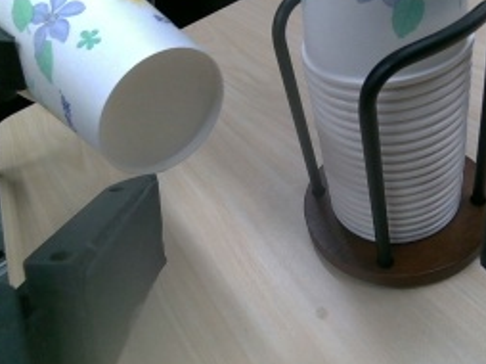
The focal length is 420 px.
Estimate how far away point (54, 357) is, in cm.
6.7
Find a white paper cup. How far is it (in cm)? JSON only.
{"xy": [119, 73], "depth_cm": 13.3}
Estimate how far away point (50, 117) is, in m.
0.430
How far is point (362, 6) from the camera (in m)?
0.141
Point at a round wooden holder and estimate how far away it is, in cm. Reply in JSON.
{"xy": [433, 257], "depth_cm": 20.9}
